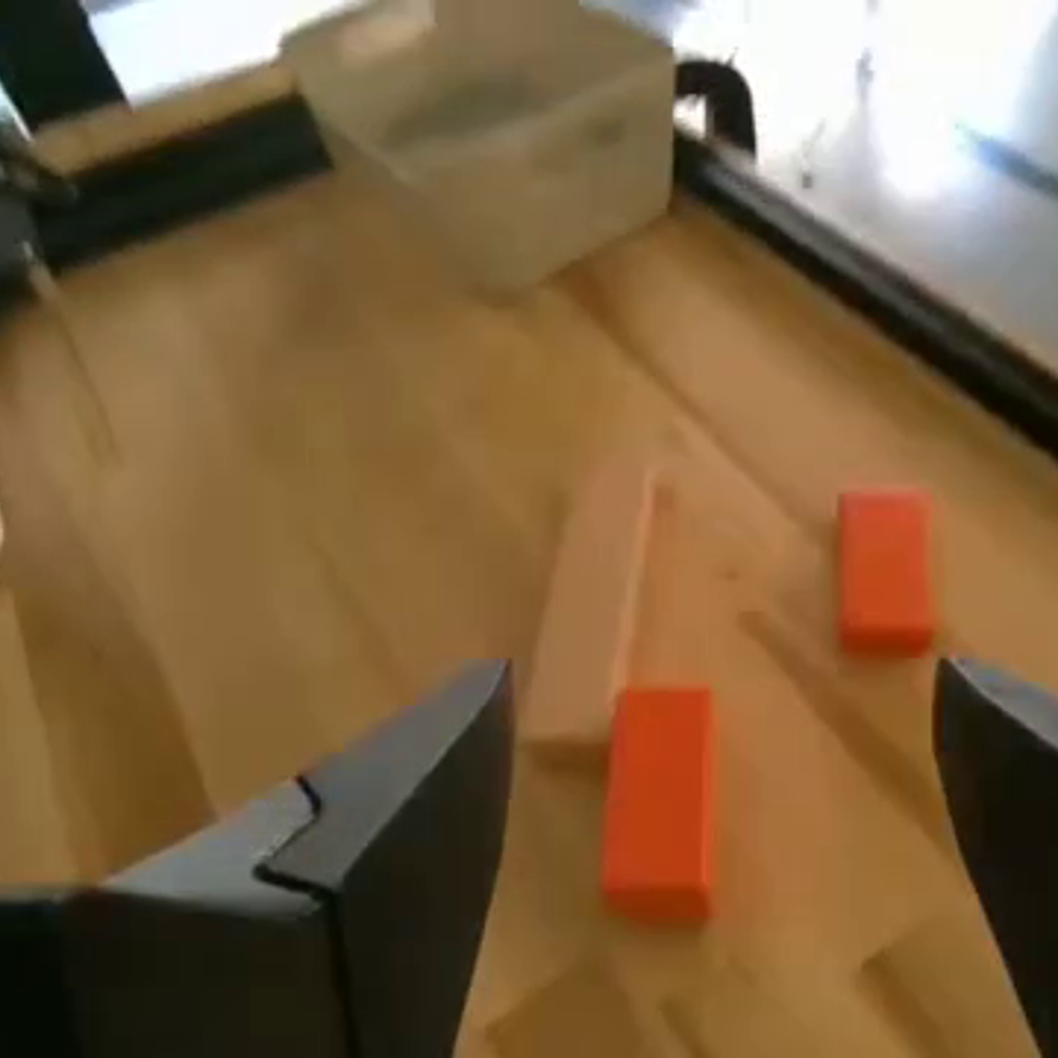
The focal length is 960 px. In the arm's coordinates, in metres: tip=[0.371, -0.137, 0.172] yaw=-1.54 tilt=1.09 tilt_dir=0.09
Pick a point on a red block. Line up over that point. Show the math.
Red block: at (656, 792)
Spot straight below the gripper: below the picture
Offset right in the picture: about -0.026 m
Offset up in the picture: about 0.065 m
Picture right, in the arm's axes = (cos(yaw), sin(yaw)) = (cos(-1.54), sin(-1.54)) = (0.031, -1.000)
Picture up, in the arm's axes = (-sin(yaw), cos(yaw)) = (1.000, 0.031)
Move = offset right * picture right + offset up * picture up = -0.026 * (0.031, -1.000) + 0.065 * (1.000, 0.031) = (0.064, 0.028) m
Target = tip + move = (0.371, -0.137) + (0.064, 0.028) = (0.435, -0.109) m
Distance to move = sqrt(0.064^2 + 0.028^2) = 0.070 m
Lined up before moving (within 0.02 m)? 0.070 >= 0.02, so no
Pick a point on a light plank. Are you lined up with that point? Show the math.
Light plank: at (601, 601)
Spot straight below the gripper: below the picture
Offset right in the picture: about -0.046 m
Offset up in the picture: about 0.143 m
Picture right, in the arm's axes = (cos(yaw), sin(yaw)) = (cos(-1.54), sin(-1.54)) = (0.031, -1.000)
Picture up, in the arm's axes = (-sin(yaw), cos(yaw)) = (1.000, 0.031)
Move = offset right * picture right + offset up * picture up = -0.046 * (0.031, -1.000) + 0.143 * (1.000, 0.031) = (0.142, 0.050) m
Target = tip + move = (0.371, -0.137) + (0.142, 0.050) = (0.513, -0.087) m
Distance to move = sqrt(0.142^2 + 0.050^2) = 0.151 m
Lined up (within 0.02 m)? 0.151 >= 0.02, so no
